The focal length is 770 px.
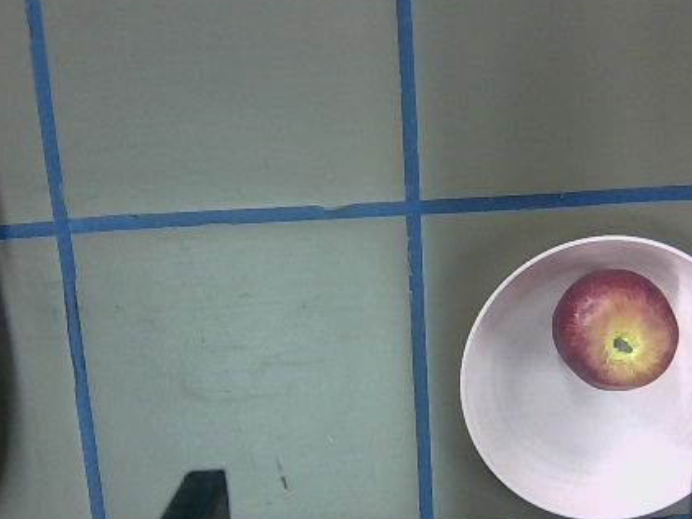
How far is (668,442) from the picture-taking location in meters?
0.51

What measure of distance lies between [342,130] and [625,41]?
7.54 inches

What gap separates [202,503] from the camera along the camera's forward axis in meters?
0.13

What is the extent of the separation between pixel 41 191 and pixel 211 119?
12.5cm

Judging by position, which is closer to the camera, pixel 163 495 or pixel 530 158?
pixel 530 158

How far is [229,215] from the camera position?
52.7 centimetres

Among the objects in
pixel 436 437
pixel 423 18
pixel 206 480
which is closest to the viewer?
pixel 206 480

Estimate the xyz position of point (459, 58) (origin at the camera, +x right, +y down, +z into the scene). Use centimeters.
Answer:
(7.4, -13.0, 50.2)

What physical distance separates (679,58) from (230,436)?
0.40 metres

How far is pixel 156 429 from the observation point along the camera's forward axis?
549mm

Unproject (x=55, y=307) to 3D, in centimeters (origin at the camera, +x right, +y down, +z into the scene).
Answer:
(-19.9, 3.4, 54.4)

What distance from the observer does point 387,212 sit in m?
0.52

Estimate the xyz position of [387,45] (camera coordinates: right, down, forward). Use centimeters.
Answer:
(2.7, -13.8, 50.5)

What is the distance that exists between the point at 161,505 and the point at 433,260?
0.26 meters

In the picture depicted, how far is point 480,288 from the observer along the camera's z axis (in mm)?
520

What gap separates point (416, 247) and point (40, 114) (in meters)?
0.26

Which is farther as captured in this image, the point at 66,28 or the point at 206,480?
the point at 66,28

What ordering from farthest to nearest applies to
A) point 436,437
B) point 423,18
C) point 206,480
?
point 436,437 > point 423,18 > point 206,480

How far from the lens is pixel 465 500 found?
1.770 ft

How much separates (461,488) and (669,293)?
7.84 inches

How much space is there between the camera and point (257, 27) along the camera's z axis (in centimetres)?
51.0

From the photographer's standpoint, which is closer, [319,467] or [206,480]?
[206,480]

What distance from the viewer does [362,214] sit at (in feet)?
1.71
